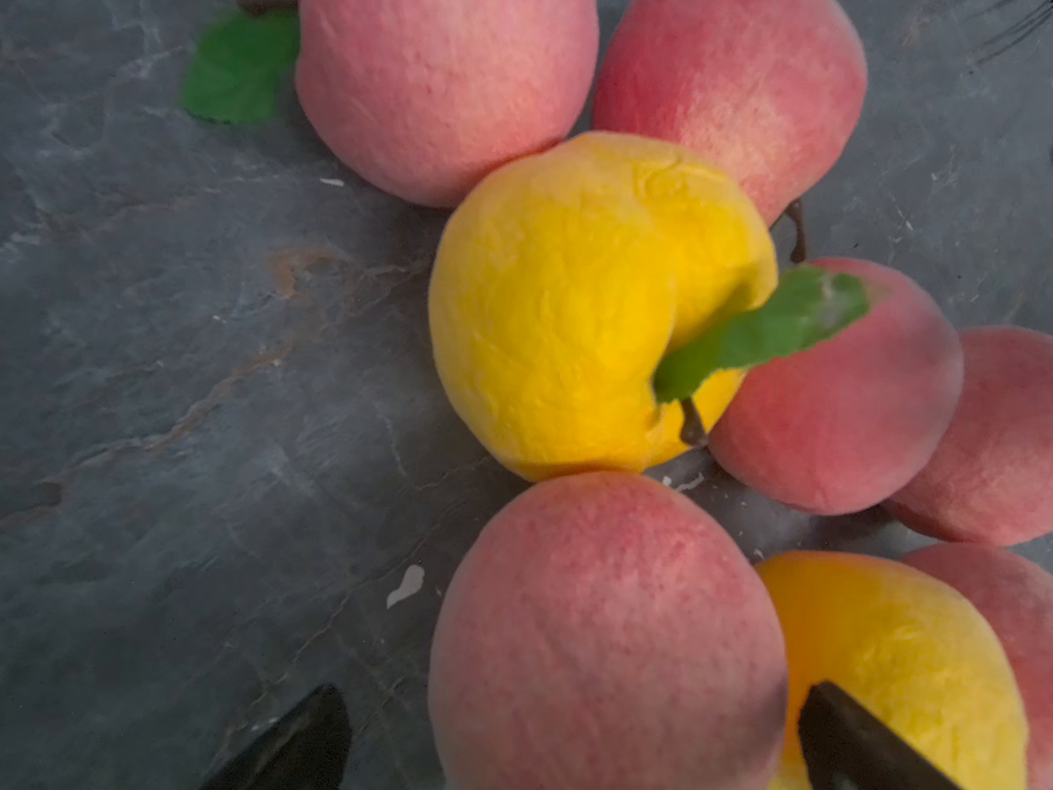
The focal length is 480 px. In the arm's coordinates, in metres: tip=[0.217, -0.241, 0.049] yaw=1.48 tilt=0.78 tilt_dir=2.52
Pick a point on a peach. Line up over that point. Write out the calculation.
Peach: at (607, 661)
Where the gripper would land: (573, 704)
Offset right in the image ~ -0.006 m, ignoring height (the point only appears right of the landing spot because of the viewpoint)
Offset up in the image ~ 0.013 m
Image right, in the arm's axes = (cos(yaw), sin(yaw)) = (cos(1.48), sin(1.48)) = (0.091, 0.996)
Image up, in the arm's axes = (-sin(yaw), cos(yaw)) = (-0.996, 0.091)
Move = offset right * image right + offset up * image up = -0.006 * (0.091, 0.996) + 0.013 * (-0.996, 0.091) = (-0.013, -0.005) m
New position = tip + move = (0.217, -0.241) + (-0.013, -0.005) = (0.204, -0.246) m
Length of the move = sqrt((-0.013)**2 + (-0.005)**2) = 0.014 m
Lined up before moving (within 0.02 m)? 0.014 < 0.02, so yes
